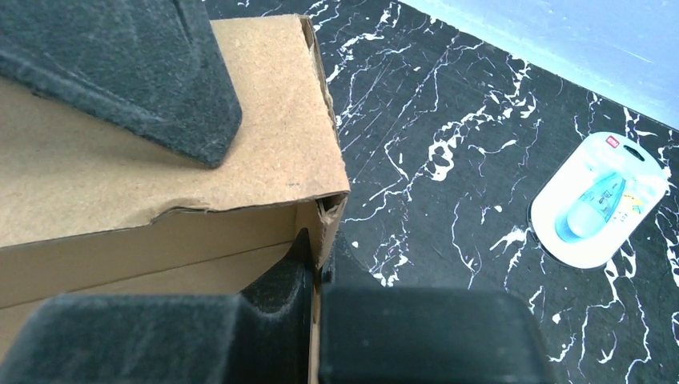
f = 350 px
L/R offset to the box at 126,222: Left by 3 cm.
